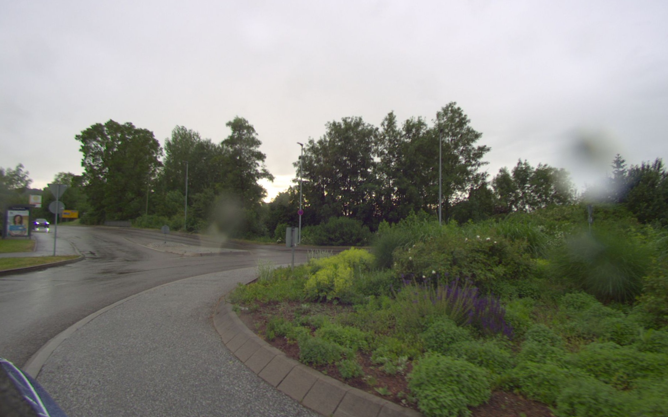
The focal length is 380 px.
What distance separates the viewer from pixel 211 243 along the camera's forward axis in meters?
34.8

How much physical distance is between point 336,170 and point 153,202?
45.4 metres

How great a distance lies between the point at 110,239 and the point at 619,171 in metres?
48.4

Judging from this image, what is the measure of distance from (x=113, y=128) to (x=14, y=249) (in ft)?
171

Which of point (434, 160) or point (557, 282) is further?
point (434, 160)

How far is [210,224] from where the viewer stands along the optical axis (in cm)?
4508

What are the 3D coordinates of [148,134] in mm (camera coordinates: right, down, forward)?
(-36164, -14066, 73030)

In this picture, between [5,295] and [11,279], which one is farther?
[11,279]

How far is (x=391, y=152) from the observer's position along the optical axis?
32.8m

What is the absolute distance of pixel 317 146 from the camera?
124 ft

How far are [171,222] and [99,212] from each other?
87.8ft

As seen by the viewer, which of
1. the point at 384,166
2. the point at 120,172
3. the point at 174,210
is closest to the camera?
the point at 384,166

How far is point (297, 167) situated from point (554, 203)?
2737 centimetres

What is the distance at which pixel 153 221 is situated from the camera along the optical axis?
2314 inches

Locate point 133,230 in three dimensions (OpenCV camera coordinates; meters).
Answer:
(-30.88, 3.37, 57.80)

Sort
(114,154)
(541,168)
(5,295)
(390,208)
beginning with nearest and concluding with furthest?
(5,295), (390,208), (541,168), (114,154)

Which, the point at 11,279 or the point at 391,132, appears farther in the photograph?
the point at 391,132

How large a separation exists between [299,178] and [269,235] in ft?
27.8

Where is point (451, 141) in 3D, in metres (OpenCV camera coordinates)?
(9.96, -5.50, 31.98)

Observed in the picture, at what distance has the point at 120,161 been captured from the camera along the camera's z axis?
221ft

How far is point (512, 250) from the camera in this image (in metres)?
6.27

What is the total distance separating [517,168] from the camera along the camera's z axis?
1636 inches

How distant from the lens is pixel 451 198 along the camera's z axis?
32100 millimetres
